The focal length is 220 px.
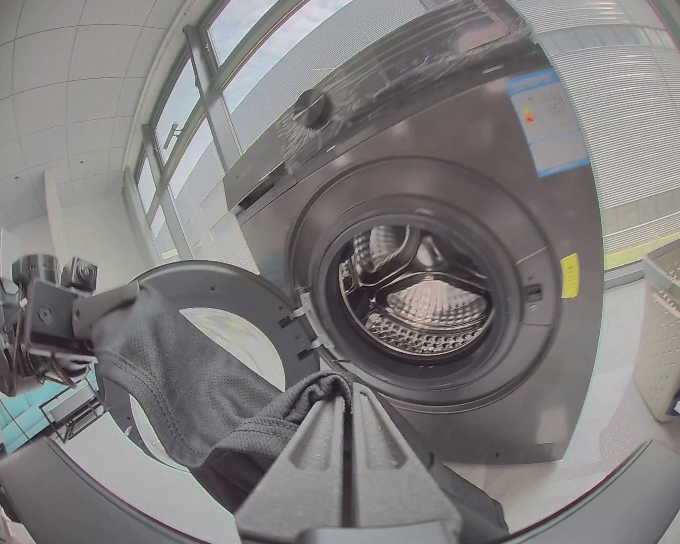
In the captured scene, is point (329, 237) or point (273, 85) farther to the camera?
point (273, 85)

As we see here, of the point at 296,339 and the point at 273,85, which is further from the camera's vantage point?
the point at 273,85

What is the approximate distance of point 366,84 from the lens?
21.6 cm

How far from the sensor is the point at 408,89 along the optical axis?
0.196 metres

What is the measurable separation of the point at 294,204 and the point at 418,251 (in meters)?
0.357

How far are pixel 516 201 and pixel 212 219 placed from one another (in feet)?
6.931

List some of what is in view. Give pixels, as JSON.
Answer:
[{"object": "fabric", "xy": [275, 419]}]

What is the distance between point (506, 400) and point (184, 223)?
2897 mm

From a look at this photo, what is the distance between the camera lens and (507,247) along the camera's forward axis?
220 mm

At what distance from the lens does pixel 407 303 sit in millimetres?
632

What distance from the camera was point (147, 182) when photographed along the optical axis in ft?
7.771

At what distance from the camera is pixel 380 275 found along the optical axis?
668mm

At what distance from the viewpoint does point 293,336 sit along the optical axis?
405 mm

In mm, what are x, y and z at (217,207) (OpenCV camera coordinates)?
(-1036, -541, 1681)

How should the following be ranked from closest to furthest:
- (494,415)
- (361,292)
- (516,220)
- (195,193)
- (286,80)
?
1. (516,220)
2. (494,415)
3. (361,292)
4. (286,80)
5. (195,193)

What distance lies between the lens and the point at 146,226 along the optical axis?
8.684 feet

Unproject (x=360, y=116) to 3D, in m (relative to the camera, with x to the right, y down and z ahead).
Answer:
(0.026, -0.193, 0.236)

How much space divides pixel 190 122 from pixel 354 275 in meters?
2.111
